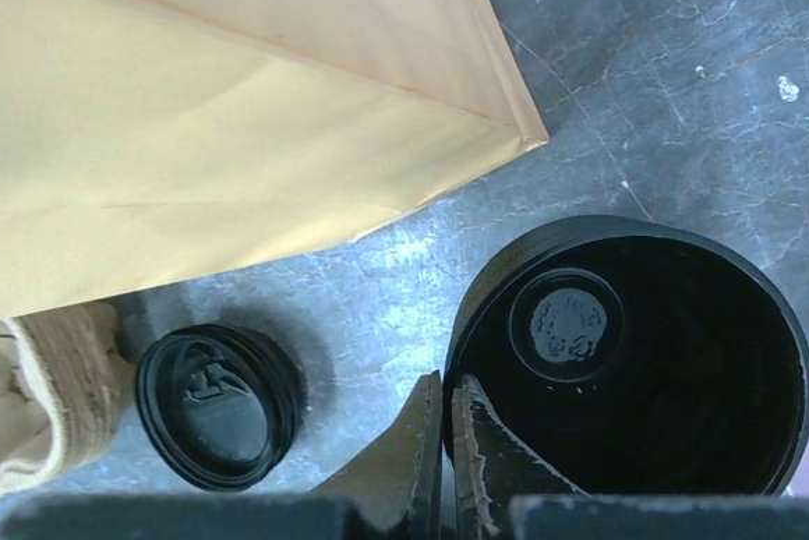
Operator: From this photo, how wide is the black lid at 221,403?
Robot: 3.6 in
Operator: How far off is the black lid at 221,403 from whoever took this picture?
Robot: 12.9 in
